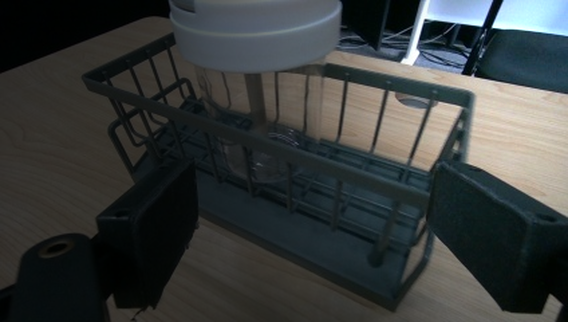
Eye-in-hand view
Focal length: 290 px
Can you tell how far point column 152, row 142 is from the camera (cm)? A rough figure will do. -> 23 centimetres
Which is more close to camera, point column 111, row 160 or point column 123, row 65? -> point column 123, row 65
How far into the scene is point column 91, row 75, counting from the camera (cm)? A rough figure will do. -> 20 centimetres
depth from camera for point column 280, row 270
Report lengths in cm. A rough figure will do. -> 20 centimetres
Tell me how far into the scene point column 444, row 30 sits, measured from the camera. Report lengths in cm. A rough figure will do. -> 180 centimetres
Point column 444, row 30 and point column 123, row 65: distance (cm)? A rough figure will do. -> 208 centimetres
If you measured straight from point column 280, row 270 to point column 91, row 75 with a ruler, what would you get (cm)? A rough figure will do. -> 18 centimetres
